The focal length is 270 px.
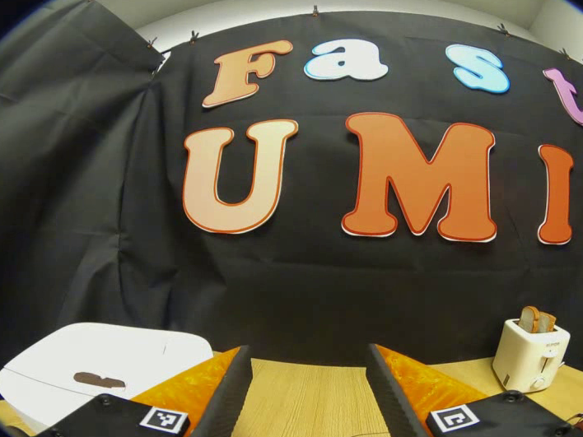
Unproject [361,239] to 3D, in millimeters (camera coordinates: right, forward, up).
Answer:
(161, 583, -55)

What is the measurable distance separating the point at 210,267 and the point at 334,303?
1.181 ft

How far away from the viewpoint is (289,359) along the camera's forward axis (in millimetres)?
642

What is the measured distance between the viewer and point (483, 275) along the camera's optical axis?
485 millimetres

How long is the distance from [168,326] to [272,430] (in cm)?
60.4

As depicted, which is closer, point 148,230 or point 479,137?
point 479,137

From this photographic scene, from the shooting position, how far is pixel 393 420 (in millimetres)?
75

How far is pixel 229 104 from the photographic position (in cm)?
73.7

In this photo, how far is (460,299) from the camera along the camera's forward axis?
502 millimetres

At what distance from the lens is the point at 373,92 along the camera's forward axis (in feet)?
2.002

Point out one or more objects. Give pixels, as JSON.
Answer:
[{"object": "cooker", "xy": [105, 364]}]

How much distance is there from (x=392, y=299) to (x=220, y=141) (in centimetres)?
66.3

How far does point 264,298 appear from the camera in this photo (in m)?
0.652

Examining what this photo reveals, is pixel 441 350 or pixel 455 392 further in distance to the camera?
pixel 441 350

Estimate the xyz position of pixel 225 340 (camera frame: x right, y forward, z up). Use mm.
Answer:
(-205, 696, -412)

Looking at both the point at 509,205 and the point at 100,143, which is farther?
the point at 100,143

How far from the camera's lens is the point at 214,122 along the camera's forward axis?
2.428 ft

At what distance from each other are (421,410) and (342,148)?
61.3 centimetres
